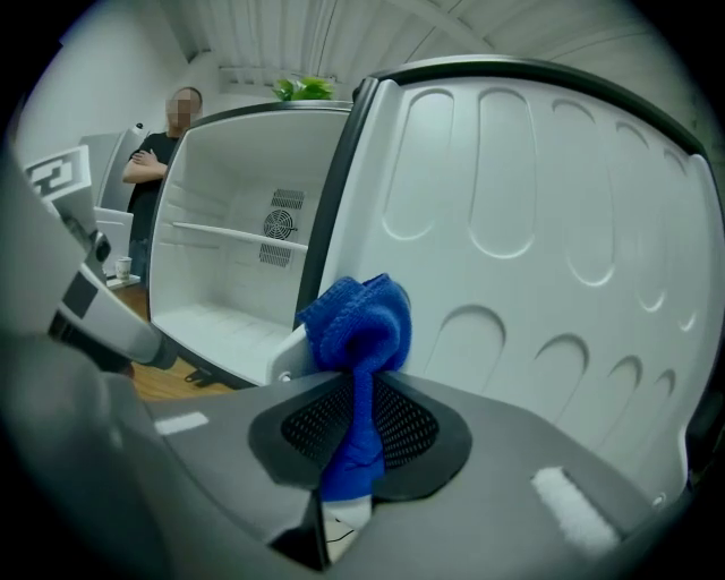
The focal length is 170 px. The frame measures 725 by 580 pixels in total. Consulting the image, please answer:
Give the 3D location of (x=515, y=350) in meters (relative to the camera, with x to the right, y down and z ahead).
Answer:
(0.087, 0.037, 0.076)

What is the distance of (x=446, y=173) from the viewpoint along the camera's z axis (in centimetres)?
9.8

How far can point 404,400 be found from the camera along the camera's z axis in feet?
0.234

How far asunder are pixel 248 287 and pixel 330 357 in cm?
43.7

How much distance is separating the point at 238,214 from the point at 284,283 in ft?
0.800

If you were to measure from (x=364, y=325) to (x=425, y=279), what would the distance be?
0.159 ft

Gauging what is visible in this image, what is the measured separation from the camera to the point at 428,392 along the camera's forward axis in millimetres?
71

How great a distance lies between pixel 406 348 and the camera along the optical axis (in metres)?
0.107

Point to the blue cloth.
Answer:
(357, 323)

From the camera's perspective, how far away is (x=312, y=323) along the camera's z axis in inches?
4.00

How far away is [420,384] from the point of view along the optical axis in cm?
8.0

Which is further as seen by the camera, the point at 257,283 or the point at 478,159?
the point at 257,283

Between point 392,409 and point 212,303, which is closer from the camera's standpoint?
point 392,409

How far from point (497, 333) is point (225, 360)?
36.1cm

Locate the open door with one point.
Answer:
(543, 228)

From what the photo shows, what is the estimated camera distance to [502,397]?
77 mm

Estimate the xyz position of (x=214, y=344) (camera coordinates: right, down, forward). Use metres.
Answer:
(-0.287, 0.112, 0.254)

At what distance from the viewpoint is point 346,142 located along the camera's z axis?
12.5 cm

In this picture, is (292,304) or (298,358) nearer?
(298,358)
